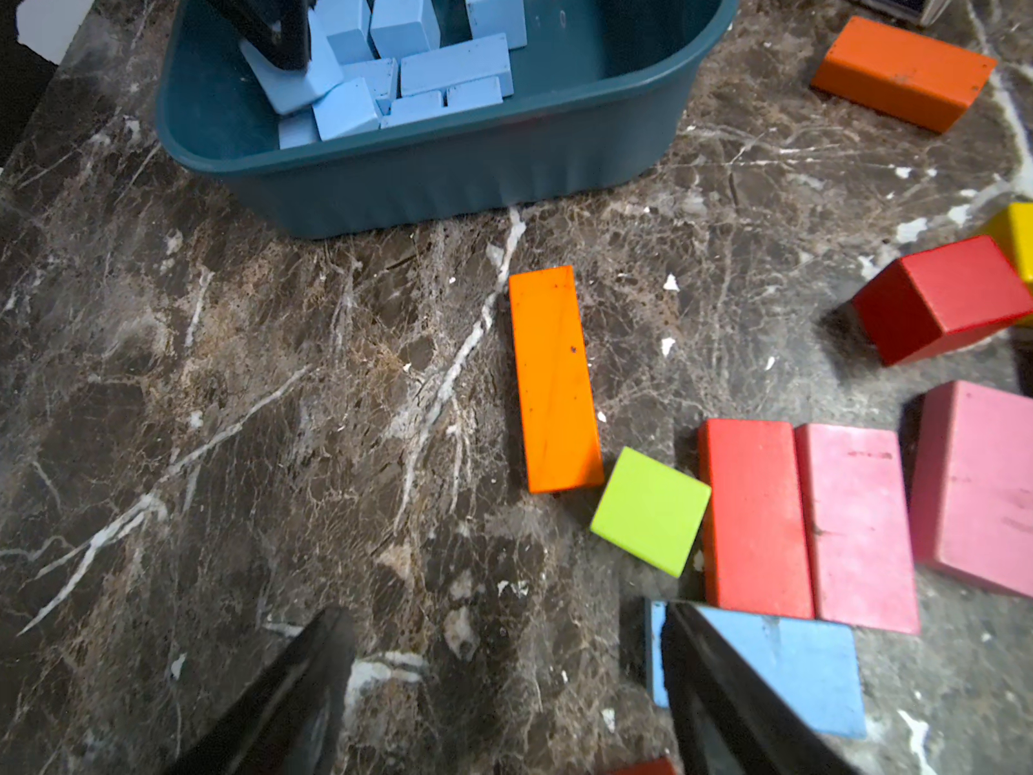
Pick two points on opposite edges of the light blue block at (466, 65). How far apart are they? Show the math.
True span ~ 6.2 cm
Edge pixels: (400, 65), (509, 65)
Apparent span = 509 - 400 = 109 px
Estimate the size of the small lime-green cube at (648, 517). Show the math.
True span ~ 2.9 cm
Edge pixels: (632, 553), (672, 469)
Apparent span = sqrt((672 - 632)**2 + (553 - 469)**2) = 93 px
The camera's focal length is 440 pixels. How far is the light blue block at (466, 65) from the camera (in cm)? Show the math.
Depth = focal length * true span / apparent span = 440 * 6.2 / 109 = 25.0 cm
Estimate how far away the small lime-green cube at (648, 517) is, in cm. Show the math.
Depth = focal length * true span / apparent span = 440 * 2.9 / 93 = 13.7 cm
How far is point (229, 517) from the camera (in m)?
0.198
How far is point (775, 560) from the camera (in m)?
0.144
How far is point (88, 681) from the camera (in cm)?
18.6
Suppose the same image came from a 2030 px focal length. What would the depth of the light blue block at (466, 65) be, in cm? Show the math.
Depth = focal length * true span / apparent span = 2030 * 6.2 / 109 = 115.5 cm
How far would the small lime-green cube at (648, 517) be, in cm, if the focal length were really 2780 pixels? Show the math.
Depth = focal length * true span / apparent span = 2780 * 2.9 / 93 = 86.7 cm
